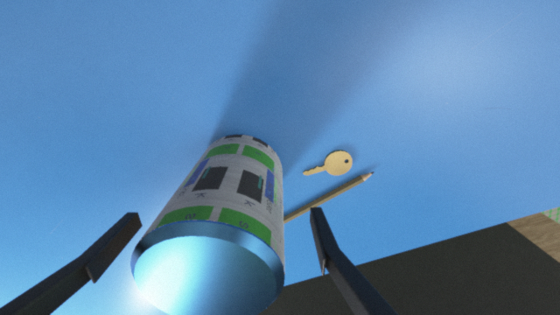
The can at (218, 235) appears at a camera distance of 8.6 centimeters.
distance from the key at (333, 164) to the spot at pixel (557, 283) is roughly 57.8 centimeters
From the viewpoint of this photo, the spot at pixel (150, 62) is 15.7 centimeters away.
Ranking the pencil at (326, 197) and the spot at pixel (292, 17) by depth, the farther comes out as the pencil at (326, 197).
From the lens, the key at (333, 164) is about 19.2 centimeters away.
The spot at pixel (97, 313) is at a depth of 30.6 centimeters.
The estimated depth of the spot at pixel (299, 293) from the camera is 60.4 centimeters.
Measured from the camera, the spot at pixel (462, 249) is 52.0 centimeters away.
